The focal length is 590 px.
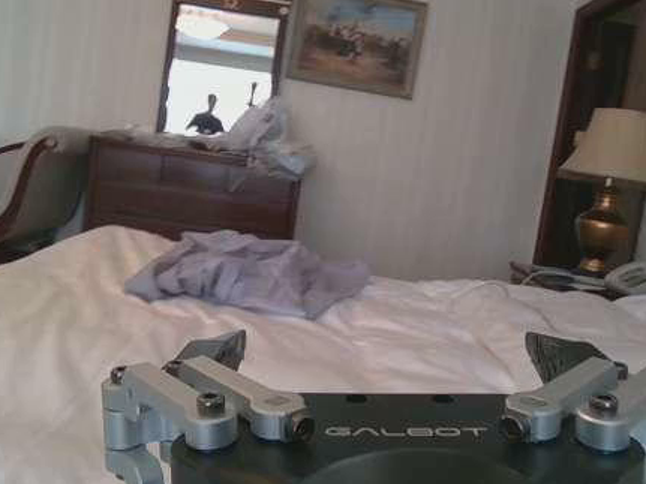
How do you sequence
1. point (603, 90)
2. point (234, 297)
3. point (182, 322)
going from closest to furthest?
point (182, 322), point (234, 297), point (603, 90)

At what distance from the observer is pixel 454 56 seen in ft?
11.807

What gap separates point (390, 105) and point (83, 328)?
298.8 cm

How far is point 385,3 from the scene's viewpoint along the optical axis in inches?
139.52

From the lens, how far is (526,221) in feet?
12.308

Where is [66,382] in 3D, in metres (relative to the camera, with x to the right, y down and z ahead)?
(-0.322, 0.177, 0.768)

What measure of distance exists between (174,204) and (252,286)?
83.50 inches

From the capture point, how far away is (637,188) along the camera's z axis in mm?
2368

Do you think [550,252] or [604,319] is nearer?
[604,319]

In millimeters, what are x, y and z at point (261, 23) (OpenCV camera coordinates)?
(-373, -1338, 3532)

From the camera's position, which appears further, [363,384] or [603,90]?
[603,90]

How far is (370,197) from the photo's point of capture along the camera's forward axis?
3736mm

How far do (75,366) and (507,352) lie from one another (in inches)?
28.34

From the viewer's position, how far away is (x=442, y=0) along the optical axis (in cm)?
354.8

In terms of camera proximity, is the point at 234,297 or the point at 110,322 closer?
the point at 110,322

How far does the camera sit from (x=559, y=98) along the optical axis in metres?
3.628

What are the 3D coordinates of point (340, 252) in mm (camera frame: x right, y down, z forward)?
(120, 63, 3781)

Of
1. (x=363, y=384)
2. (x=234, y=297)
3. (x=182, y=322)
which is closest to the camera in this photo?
(x=363, y=384)

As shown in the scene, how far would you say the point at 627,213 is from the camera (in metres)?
2.508

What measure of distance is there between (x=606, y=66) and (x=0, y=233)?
3527 mm

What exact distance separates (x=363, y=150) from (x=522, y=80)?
1110 millimetres

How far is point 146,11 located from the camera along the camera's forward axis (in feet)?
11.675

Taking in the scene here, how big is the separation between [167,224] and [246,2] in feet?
4.695
